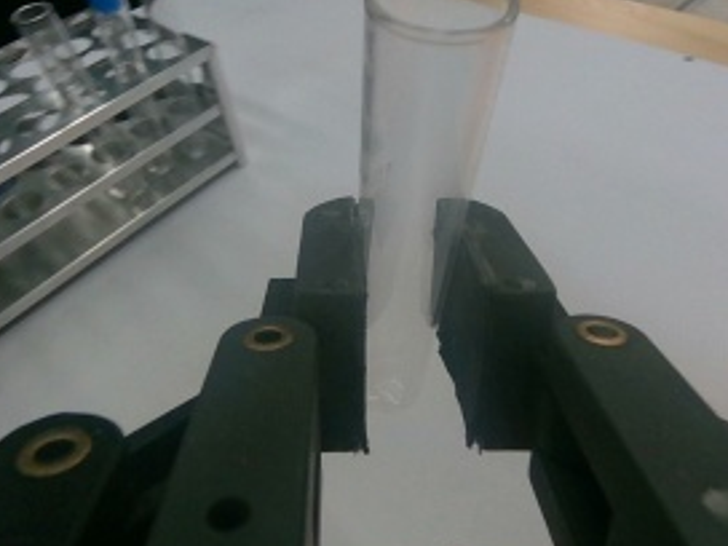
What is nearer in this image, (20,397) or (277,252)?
(20,397)

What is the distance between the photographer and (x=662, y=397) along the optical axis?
6.4cm

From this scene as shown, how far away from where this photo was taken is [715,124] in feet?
1.030

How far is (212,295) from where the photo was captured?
266 mm

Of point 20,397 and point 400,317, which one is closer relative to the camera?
point 400,317

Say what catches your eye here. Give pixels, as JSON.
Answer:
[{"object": "clear uncapped test tube", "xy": [434, 105]}]

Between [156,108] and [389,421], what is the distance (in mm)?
185

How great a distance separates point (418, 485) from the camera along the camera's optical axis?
201 mm

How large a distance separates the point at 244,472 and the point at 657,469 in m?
0.038

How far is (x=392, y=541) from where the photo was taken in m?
0.190

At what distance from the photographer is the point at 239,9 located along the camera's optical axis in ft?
1.534

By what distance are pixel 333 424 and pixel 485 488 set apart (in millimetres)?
133

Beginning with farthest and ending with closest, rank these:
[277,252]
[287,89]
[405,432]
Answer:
[287,89], [277,252], [405,432]

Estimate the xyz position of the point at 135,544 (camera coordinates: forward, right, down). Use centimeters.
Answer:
(6.2, -2.4, 2.9)

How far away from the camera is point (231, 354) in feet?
0.230

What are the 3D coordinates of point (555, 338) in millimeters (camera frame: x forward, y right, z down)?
(76, 25, 9)

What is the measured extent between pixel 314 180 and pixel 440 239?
0.235 metres

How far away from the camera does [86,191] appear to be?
0.258 metres
